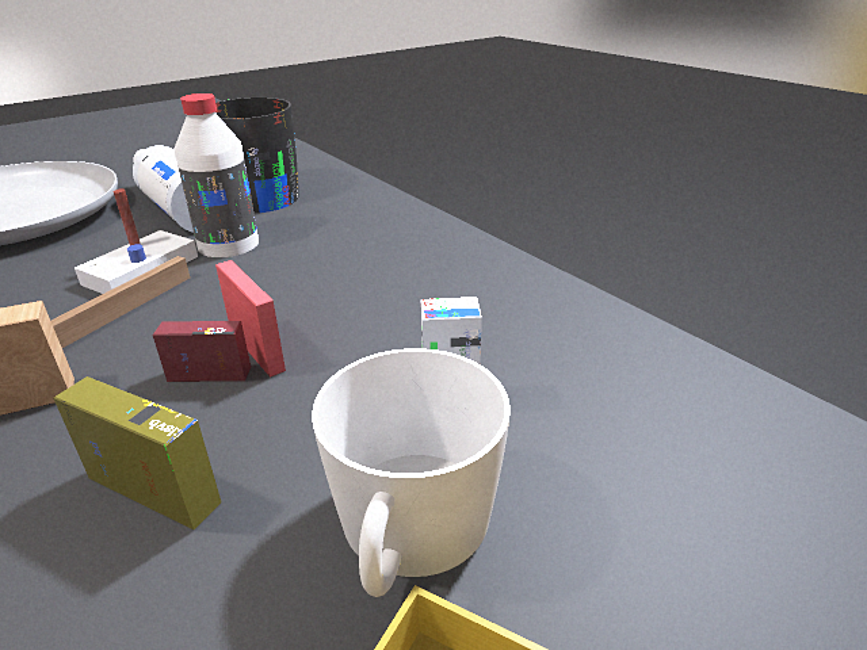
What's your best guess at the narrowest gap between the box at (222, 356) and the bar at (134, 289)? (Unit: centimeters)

~10.3 cm

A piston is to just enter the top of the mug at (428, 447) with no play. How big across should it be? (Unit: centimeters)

~9.3 cm

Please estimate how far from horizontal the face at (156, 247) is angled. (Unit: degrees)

~0 deg

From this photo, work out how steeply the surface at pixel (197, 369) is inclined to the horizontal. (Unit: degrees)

~90 deg

